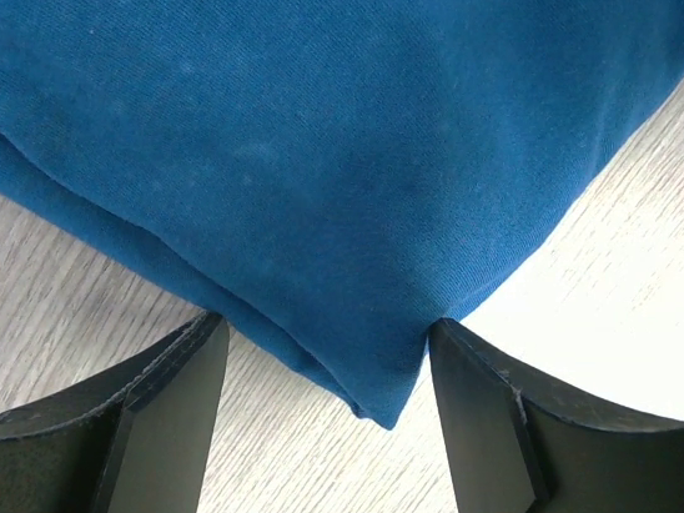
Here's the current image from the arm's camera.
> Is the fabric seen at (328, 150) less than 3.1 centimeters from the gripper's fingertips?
No.
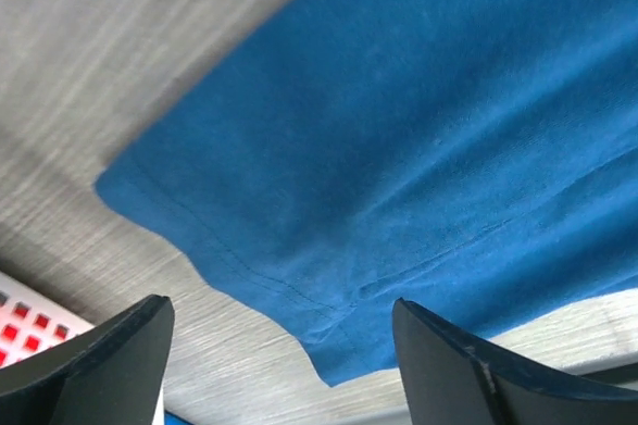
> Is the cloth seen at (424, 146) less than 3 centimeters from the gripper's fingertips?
No.
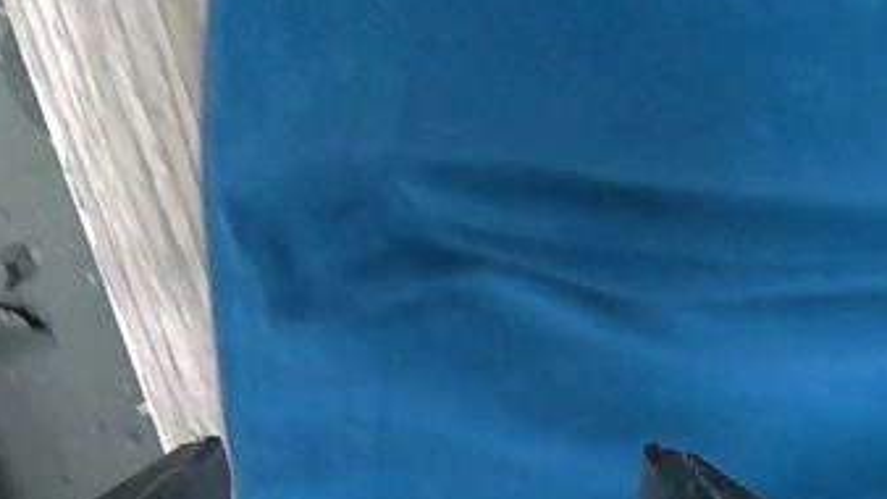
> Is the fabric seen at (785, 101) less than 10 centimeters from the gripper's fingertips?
Yes.
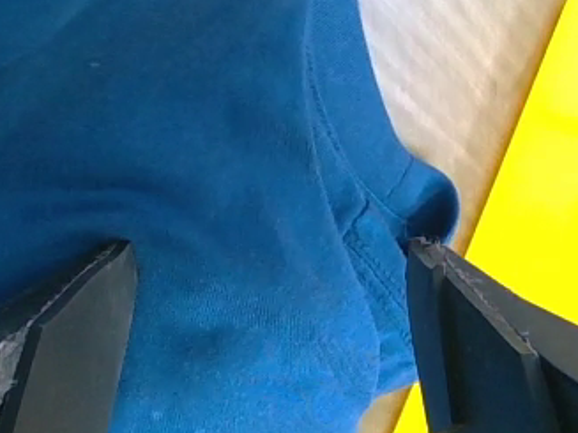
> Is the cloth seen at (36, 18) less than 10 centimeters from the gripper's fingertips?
Yes.
